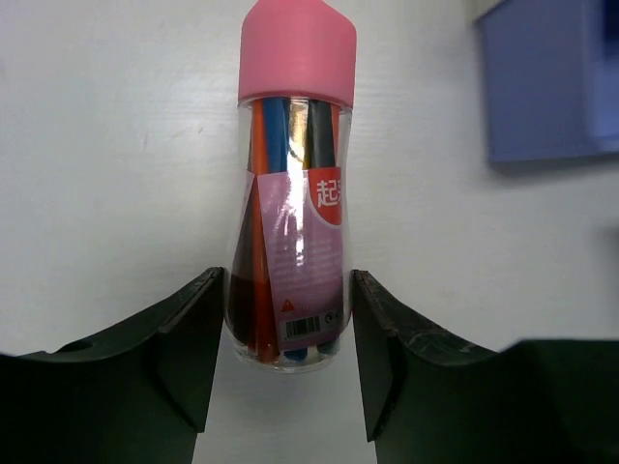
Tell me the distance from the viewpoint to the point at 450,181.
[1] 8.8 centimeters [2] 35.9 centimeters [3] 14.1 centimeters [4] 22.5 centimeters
4
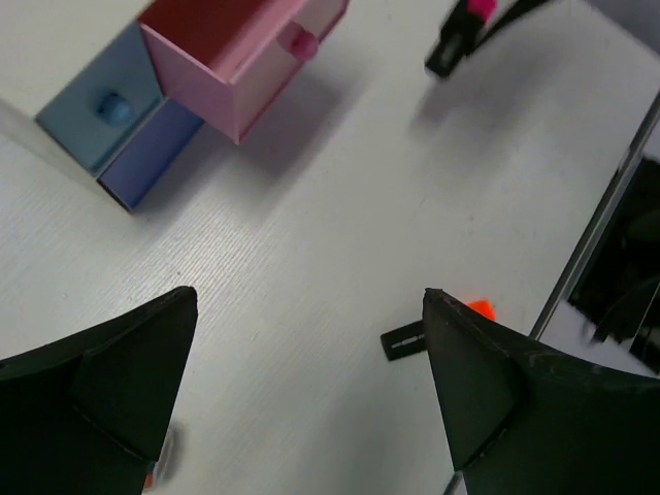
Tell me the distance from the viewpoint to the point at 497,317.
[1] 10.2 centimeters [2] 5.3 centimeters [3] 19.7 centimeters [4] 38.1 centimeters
4
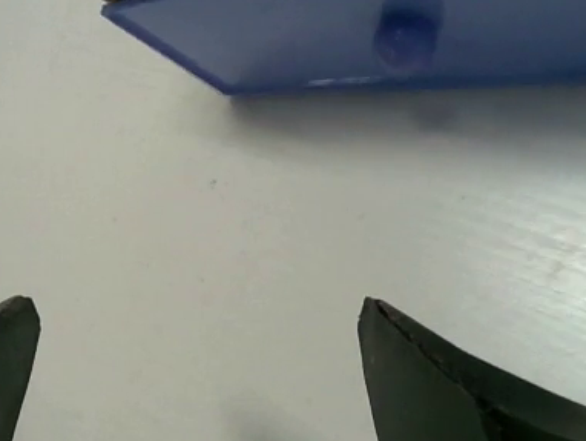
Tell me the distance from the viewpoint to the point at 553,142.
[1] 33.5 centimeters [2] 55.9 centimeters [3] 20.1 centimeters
3
